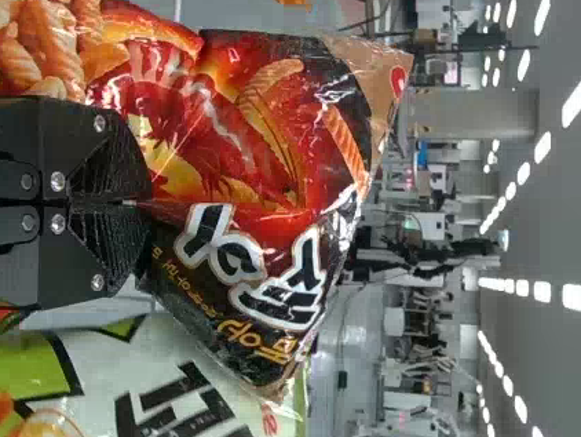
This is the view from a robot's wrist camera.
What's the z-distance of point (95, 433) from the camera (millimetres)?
218
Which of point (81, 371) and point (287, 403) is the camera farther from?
point (287, 403)
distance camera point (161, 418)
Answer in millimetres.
231
